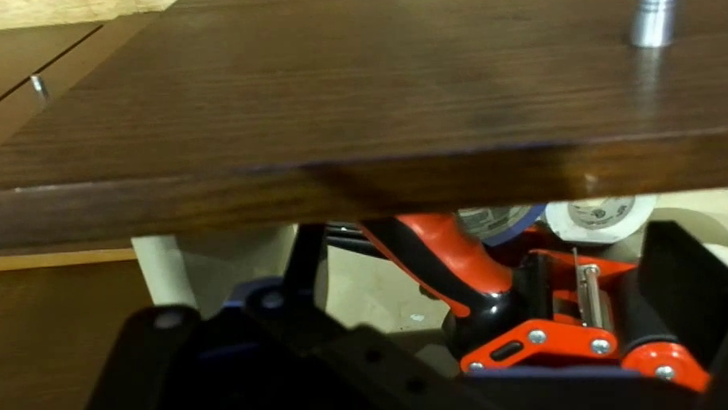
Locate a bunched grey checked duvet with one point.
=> I don't see any bunched grey checked duvet in this image.
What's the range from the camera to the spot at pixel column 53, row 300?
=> Roughly 38.8 cm from the viewpoint.
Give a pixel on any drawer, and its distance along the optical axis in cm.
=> column 374, row 91, 15.5 cm
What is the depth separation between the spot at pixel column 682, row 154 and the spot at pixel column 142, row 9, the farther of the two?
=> The spot at pixel column 142, row 9 sits 94.6 cm further back.
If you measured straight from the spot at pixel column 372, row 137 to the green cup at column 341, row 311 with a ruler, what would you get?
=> I don't see the green cup anywhere in the frame.
